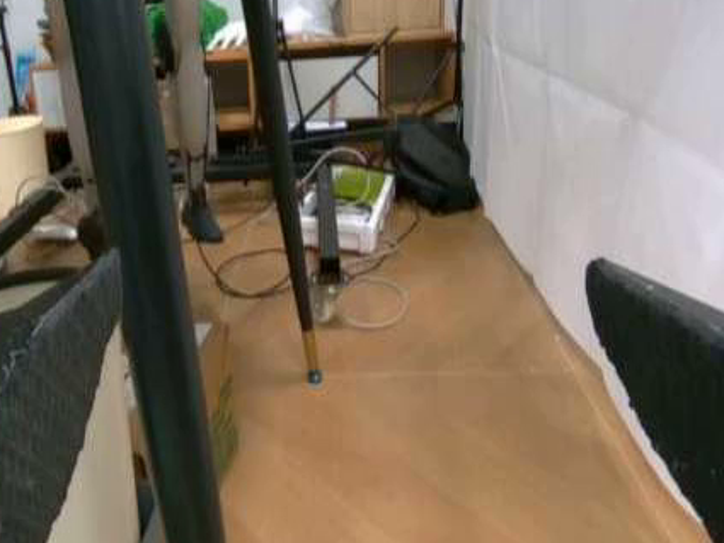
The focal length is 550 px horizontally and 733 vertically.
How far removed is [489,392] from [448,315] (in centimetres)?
26.8

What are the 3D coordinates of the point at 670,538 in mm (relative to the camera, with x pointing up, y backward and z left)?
(-302, -889, -461)

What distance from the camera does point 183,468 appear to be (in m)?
0.379

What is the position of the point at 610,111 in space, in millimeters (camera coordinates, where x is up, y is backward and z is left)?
(215, -1035, -439)

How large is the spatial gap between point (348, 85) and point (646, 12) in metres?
1.514

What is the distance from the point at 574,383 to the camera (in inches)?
47.09

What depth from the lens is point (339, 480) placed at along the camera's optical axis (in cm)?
98.1

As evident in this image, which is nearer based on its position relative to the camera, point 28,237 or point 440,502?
point 440,502

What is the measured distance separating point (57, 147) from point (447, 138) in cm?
167.7

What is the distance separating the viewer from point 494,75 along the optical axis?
1.599 m

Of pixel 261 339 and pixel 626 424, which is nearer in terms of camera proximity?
pixel 626 424

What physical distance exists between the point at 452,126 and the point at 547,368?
41.34 inches

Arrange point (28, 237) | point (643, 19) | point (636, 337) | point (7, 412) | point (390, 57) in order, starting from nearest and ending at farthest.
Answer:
1. point (7, 412)
2. point (636, 337)
3. point (643, 19)
4. point (28, 237)
5. point (390, 57)

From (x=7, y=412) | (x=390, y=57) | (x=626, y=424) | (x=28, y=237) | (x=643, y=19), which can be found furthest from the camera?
(x=390, y=57)

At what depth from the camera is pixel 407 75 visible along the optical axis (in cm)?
236.5

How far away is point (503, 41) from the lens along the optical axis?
155.8cm

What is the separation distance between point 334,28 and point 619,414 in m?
1.831

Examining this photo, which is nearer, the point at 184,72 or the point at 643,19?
the point at 643,19

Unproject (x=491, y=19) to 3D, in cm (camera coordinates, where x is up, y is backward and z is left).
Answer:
(54.1, -161.7, -36.4)

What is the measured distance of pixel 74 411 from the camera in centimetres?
8.9

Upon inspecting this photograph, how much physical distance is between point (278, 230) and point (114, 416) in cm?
141.3

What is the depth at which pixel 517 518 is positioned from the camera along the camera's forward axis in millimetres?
922

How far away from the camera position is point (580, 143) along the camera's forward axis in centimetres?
115.9
